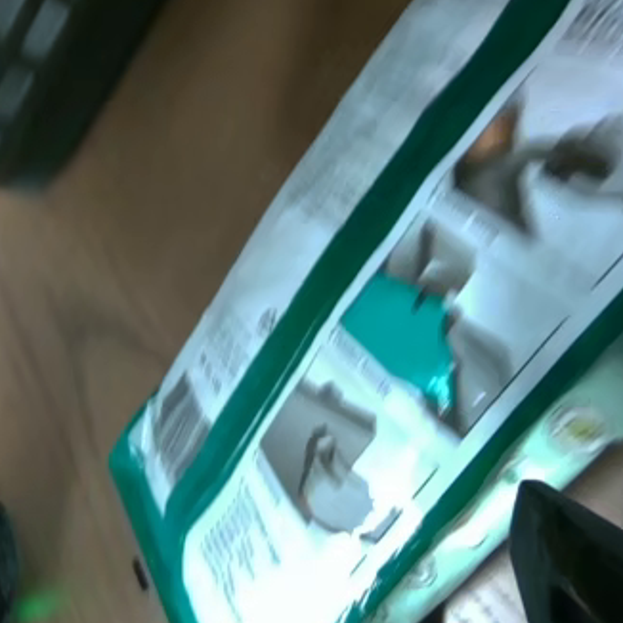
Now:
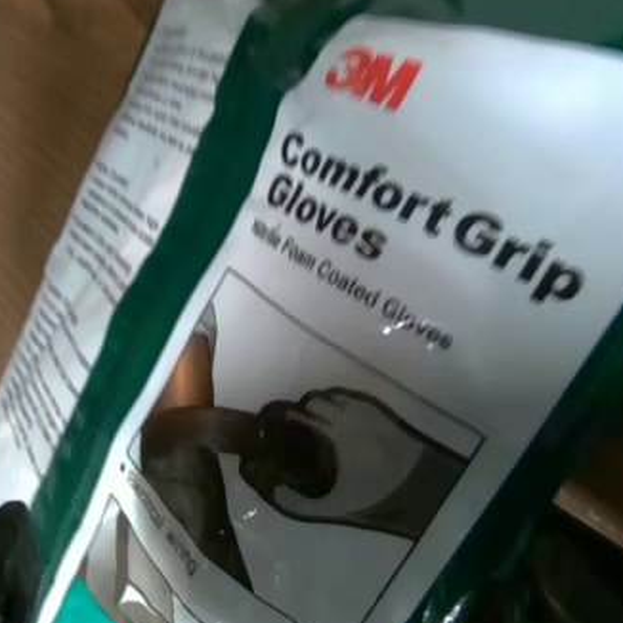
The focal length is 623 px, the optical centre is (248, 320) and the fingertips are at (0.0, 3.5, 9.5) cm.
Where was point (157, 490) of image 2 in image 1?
[469, 194]
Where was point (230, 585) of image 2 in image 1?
[525, 239]
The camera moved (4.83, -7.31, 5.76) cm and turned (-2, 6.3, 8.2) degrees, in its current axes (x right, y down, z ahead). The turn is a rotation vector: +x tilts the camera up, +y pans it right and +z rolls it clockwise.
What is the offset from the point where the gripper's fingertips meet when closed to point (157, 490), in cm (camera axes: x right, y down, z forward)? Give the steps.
In image 1: (469, 194)
Lens distortion: small
Corrected for the turn = (469, 194) rotated by (2, -6.3, -8.2) degrees = (375, 151)
Parallax in y = 151 - 490 = -339 px
Pixels from centre = 151 - 320 = -169 px
Depth = (focal length * move down - pixels from centre * move ahead) / parallax = (623 * (-7.31) - (-169) * 5.76) / (-339) = (-4554.13 - (-973.44)) / (-339) = -3580.69 / (-339) = 10.6 cm
Right of the camera = (x - centre x) * depth / focal length = (157 - 248) * 10.6 / 623 = -1.5 cm
Down from the camera = (y - centre y) * depth / focal length = (490 - 320) * 10.6 / 623 = 2.9 cm
From the fingertips = (right, down, depth) - fingertips = (-1.5, 2.9, 10.6) - (0.0, 3.5, 9.5) = (-1.5, -0.6, 1.1) cm
Between the fingers? maybe
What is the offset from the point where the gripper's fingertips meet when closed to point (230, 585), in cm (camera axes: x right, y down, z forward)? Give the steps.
In image 1: (525, 239)
Lens distortion: small
Corrected for the turn = (525, 239) rotated by (2, -6.3, -8.2) degrees = (433, 188)
Parallax in y = 188 - 585 = -397 px
Pixels from centre = 188 - 320 = -132 px
Depth = (focal length * move down - pixels from centre * move ahead) / parallax = (623 * (-7.31) - (-132) * 5.76) / (-397) = (-4554.13 - (-760.32)) / (-397) = -3793.81 / (-397) = 9.6 cm
Right of the camera = (x - centre x) * depth / focal length = (230 - 248) * 9.6 / 623 = -0.3 cm
Down from the camera = (y - centre y) * depth / focal length = (585 - 320) * 9.6 / 623 = 4.1 cm
From the fingertips = (right, down, depth) - fingertips = (-0.3, 4.1, 9.6) - (0.0, 3.5, 9.5) = (-0.3, 0.6, 0.1) cm
Between the fingers? yes
